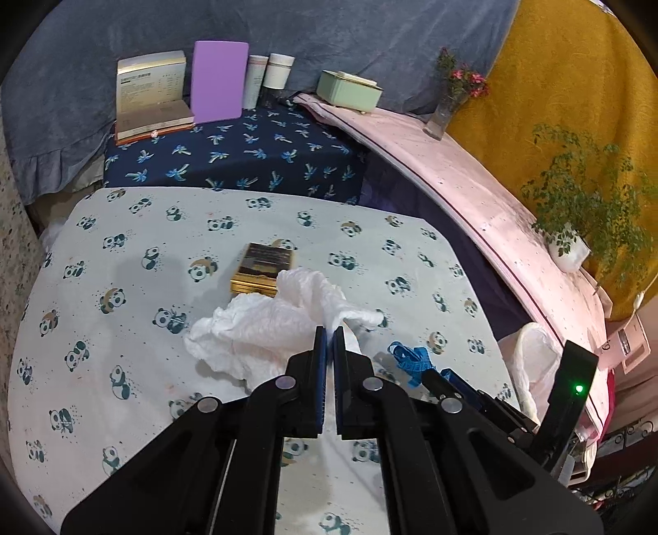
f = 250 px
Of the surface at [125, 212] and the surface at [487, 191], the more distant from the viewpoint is the surface at [487, 191].
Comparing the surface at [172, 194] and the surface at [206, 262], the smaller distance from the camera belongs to the surface at [206, 262].
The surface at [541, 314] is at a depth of 0.389 metres.
